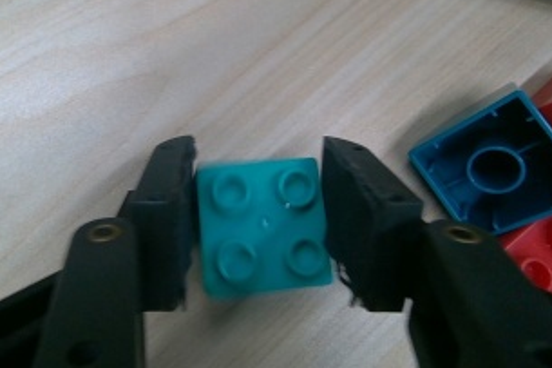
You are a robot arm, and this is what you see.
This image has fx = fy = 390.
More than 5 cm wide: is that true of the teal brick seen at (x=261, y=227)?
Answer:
No
